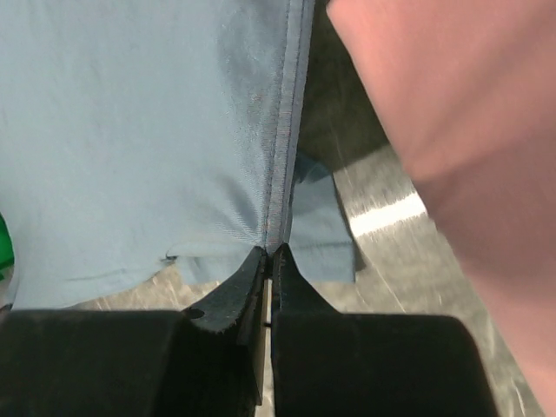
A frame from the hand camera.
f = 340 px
> what's the gap in depth from the salmon pink t-shirt located at column 452, row 113 to the point at column 346, row 192
(in cm) A rough figure will do. Just the number.
9
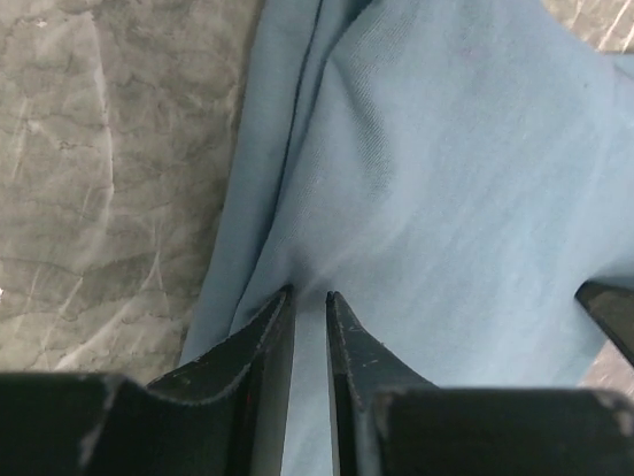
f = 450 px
> what's the gap in depth from the point at column 239, row 137 to the point at column 478, row 109
(in cm) A rough figure will do. Just the number.
3
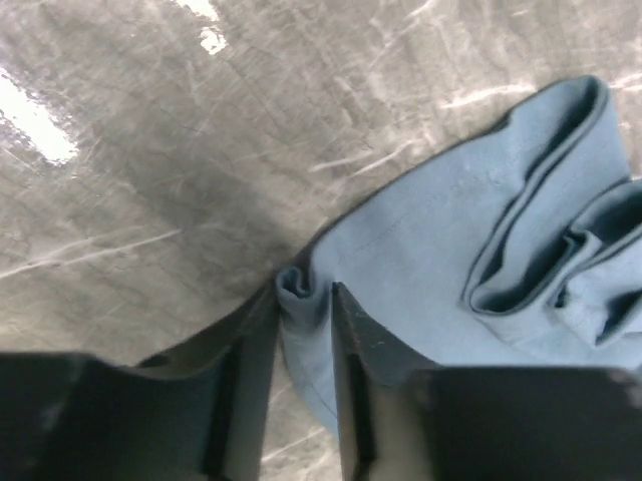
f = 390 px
> what's the gap in depth from the point at column 233, row 411 to the point at column 552, row 181
(in cm) A rough figure will do. Just the number.
9
